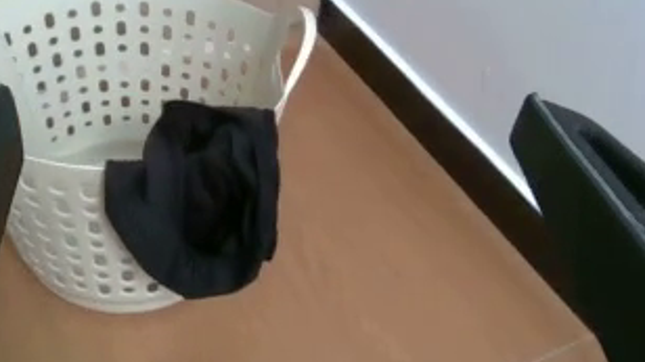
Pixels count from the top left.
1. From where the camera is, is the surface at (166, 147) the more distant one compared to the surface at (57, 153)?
No
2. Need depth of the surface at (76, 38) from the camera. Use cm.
92.8
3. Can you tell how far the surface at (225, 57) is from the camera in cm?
90.0
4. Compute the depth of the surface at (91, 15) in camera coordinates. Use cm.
89.5
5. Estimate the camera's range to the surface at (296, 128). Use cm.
111.2
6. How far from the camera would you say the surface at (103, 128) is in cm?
99.0
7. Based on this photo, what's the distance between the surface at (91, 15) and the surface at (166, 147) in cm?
35.7
